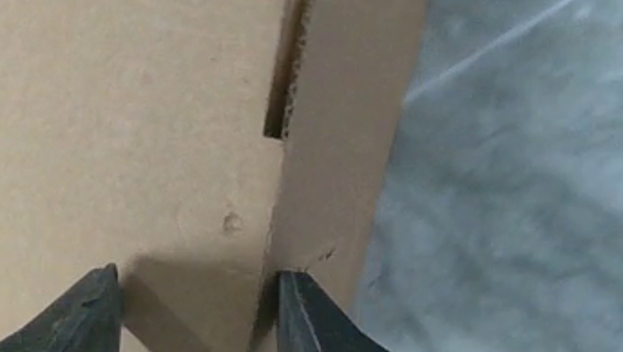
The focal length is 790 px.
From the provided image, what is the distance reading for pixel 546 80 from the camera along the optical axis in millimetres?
177

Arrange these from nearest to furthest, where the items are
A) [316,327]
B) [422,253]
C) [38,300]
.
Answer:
[316,327] < [38,300] < [422,253]

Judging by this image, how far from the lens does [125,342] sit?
0.493ft

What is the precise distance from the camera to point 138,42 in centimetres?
14.1

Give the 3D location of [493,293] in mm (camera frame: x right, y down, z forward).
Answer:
(41, 27, 187)

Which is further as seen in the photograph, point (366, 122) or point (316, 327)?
point (366, 122)

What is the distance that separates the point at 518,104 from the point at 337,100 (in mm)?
49

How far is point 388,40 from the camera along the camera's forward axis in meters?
0.17

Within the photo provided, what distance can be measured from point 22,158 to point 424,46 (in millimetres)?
93

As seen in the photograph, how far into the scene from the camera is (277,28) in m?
0.13

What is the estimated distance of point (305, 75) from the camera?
13.4 centimetres

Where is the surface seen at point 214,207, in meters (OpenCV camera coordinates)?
(-0.018, 0.006, 0.140)

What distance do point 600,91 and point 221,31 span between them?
0.281ft

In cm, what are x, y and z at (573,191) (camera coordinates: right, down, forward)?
(5.6, 0.3, 17.7)

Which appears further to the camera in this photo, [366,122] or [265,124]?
[366,122]

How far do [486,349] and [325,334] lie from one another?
0.310 feet

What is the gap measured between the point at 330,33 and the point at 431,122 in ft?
0.18

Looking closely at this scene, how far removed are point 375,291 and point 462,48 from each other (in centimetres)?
6.2

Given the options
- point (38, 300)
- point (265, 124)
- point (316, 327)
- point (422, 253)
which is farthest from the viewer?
point (422, 253)

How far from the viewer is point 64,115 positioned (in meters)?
0.15

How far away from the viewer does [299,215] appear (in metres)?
0.15

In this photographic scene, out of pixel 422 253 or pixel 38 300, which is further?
pixel 422 253

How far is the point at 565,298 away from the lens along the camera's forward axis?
0.18 m
